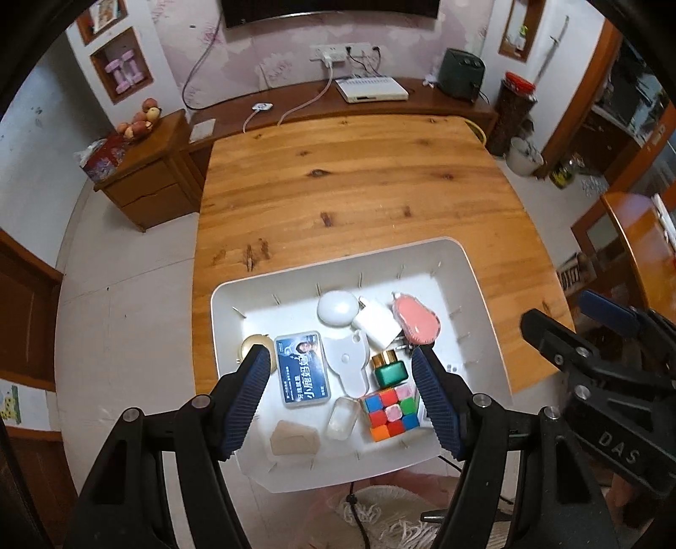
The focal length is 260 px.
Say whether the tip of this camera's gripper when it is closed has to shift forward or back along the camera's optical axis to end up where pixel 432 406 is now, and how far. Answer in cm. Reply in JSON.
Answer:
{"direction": "back", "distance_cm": 4.2}

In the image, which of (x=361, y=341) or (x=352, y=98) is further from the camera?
(x=352, y=98)

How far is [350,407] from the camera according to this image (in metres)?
0.29

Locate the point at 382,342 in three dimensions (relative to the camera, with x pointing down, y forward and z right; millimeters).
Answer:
(73, 309, 53)

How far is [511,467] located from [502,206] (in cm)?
101.9

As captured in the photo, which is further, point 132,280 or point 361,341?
point 132,280

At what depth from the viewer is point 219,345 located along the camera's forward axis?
0.26 m

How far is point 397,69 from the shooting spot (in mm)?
1115

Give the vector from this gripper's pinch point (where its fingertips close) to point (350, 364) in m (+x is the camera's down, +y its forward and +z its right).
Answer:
(0.062, 0.167, 0.014)

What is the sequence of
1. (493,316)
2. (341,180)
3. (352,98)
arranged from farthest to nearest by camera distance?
(352,98) > (341,180) > (493,316)

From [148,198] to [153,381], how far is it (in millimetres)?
888

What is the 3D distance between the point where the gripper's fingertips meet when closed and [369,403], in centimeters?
16.0

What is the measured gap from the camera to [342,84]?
40.92 inches

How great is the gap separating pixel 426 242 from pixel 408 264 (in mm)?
49

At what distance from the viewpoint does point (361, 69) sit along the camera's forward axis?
3.592ft

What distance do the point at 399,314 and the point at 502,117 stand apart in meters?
1.60

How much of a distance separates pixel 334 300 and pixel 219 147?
462 millimetres

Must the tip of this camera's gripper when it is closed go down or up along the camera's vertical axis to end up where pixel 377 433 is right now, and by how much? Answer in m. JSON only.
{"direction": "down", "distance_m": 0.127}

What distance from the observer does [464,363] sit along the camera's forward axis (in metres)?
0.32

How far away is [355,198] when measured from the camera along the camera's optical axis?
42.7cm

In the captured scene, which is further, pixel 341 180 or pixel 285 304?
pixel 341 180

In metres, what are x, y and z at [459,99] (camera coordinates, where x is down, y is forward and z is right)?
(-1.039, 1.084, 0.684)

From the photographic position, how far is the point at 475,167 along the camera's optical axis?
18.52 inches

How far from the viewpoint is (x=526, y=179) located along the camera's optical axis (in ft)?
4.41

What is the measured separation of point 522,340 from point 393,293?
0.761ft

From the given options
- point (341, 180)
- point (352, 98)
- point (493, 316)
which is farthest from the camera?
point (352, 98)

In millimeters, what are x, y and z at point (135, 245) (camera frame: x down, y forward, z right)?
(-217, 1167, -1190)
